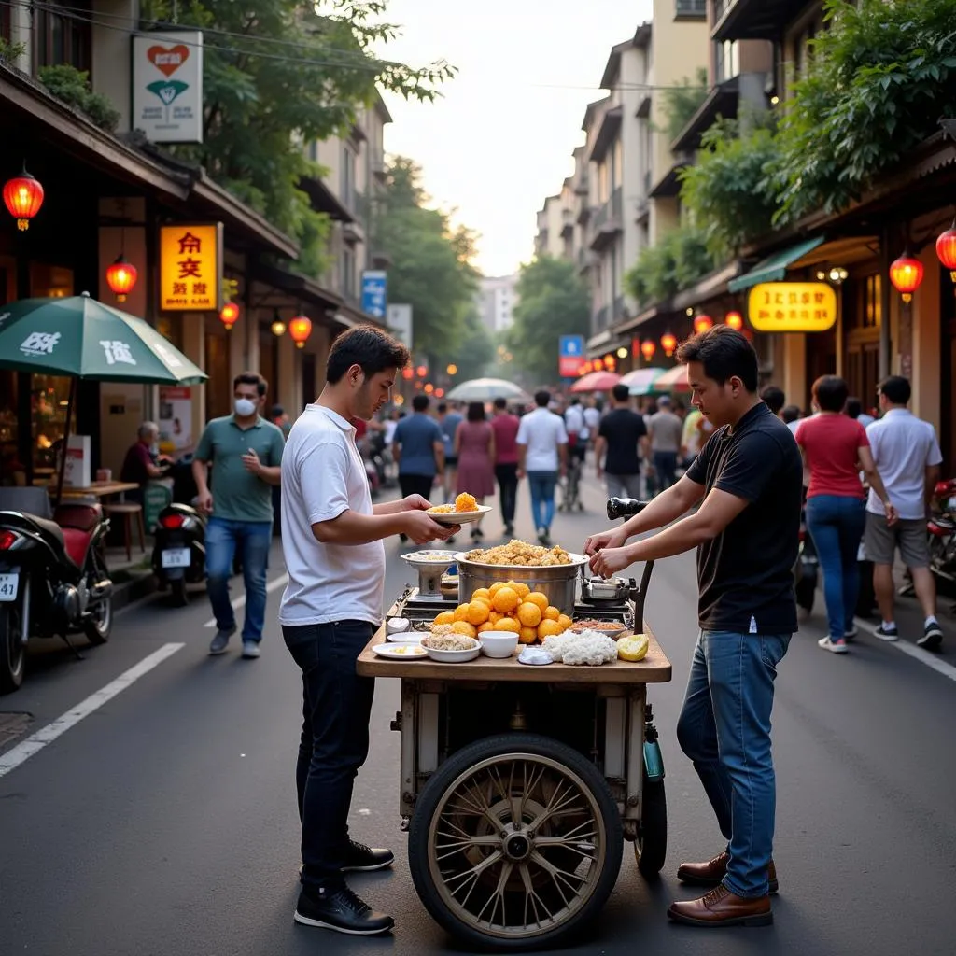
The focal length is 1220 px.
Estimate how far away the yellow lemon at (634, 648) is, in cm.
408.2
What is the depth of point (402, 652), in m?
4.125
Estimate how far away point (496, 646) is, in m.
4.109
